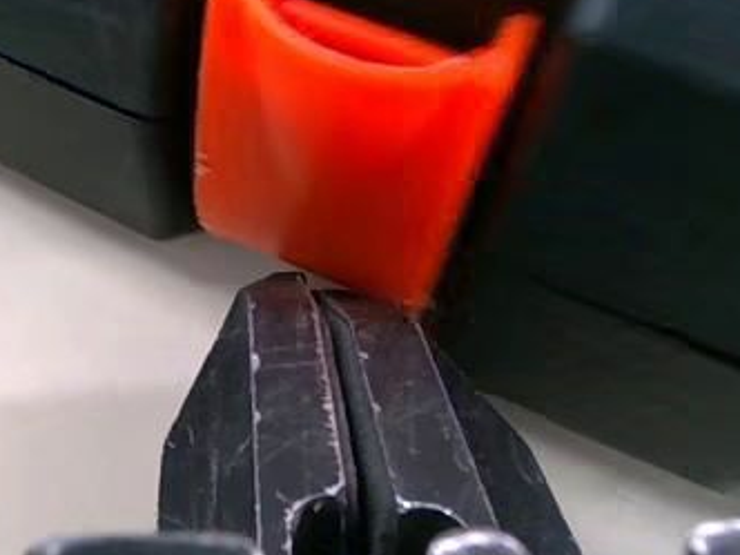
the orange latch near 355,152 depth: 7.9 centimeters
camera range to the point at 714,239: 7.8 centimeters
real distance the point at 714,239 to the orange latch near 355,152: 3.1 centimeters
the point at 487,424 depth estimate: 7.0 centimeters
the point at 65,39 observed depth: 8.7 centimeters
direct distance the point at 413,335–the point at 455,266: 1.3 centimeters
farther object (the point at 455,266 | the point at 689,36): The point at 455,266
